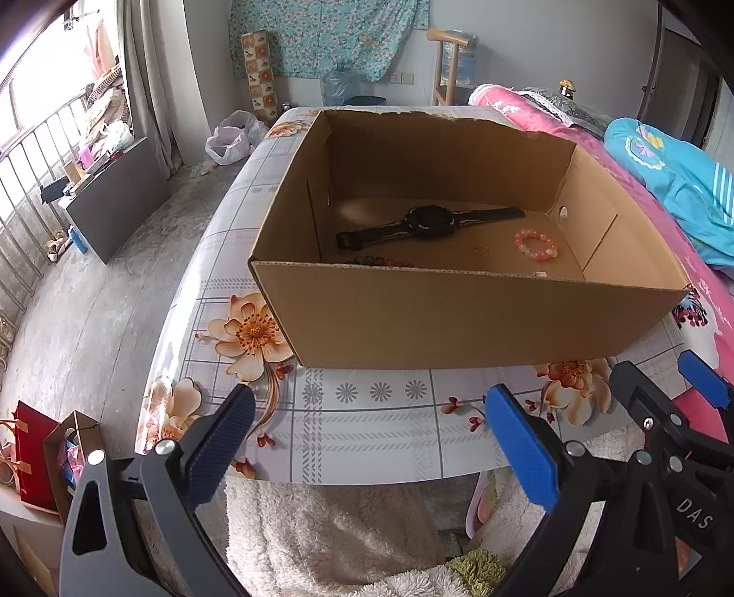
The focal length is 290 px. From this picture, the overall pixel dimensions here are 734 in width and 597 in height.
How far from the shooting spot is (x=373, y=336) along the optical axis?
15.8 centimetres

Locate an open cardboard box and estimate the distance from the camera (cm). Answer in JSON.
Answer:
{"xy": [460, 318], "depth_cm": 14.2}

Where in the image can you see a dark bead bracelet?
[379, 261]

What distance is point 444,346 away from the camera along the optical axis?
167 mm

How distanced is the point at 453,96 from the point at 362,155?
2.940 ft

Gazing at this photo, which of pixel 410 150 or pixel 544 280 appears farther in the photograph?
pixel 410 150

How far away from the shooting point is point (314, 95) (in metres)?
1.63

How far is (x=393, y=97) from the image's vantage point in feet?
5.49

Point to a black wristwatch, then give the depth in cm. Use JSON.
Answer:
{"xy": [425, 223], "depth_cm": 27.4}

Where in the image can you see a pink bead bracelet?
(536, 245)

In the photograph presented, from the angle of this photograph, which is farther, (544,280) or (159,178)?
(159,178)

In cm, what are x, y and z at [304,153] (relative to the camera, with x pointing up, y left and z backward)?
(10.7, 4.6, -18.7)

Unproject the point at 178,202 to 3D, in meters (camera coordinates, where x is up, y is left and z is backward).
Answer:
(0.509, 0.974, -1.186)

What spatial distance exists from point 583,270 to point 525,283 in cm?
22.9

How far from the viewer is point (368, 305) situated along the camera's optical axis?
135 millimetres

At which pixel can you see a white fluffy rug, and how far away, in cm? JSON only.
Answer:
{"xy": [330, 531], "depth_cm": 16.2}

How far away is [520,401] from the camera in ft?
0.60

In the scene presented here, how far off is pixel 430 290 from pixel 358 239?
0.544ft

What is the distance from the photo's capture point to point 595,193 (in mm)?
219

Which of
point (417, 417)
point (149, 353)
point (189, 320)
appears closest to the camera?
point (417, 417)

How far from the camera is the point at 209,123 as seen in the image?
1.26 meters

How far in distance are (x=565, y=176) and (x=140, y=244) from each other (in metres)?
1.52

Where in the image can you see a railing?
(25,184)
